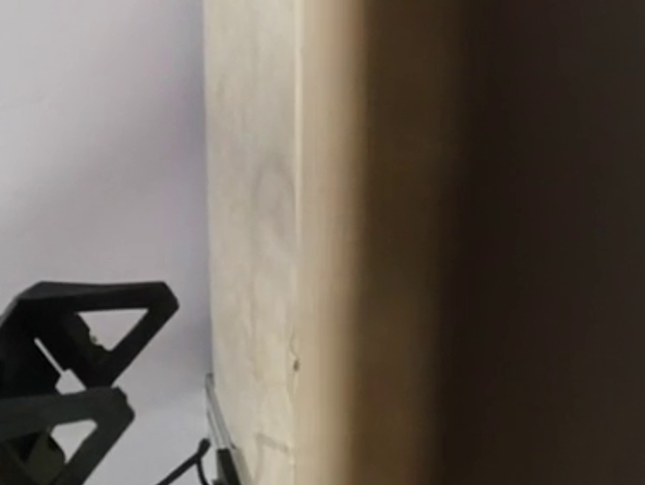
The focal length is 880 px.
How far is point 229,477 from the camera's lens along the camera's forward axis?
0.72 meters

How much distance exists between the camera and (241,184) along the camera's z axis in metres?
0.60

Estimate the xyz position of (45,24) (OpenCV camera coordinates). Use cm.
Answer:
(-24.3, -19.1, 73.8)

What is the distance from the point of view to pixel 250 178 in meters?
0.57

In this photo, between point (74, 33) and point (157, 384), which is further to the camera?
point (157, 384)

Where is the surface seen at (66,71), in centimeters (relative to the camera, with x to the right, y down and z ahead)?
(-22.9, -15.3, 75.8)

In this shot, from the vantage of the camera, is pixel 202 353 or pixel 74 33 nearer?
pixel 74 33

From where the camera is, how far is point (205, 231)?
0.84 m

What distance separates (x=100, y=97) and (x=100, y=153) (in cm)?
5.3

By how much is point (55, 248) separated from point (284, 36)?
1.459 feet

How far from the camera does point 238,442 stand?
28.15 inches

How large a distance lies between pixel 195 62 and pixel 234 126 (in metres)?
0.20

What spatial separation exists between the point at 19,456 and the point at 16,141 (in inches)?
18.84

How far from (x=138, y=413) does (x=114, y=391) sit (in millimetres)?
572

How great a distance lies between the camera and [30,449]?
0.36 metres

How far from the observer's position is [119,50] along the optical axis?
76.5 cm

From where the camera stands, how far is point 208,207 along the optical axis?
2.522ft

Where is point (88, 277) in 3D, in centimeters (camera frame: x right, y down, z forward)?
(-22.5, 3.4, 82.6)

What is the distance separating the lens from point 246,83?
0.56 meters

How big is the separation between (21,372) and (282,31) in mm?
218
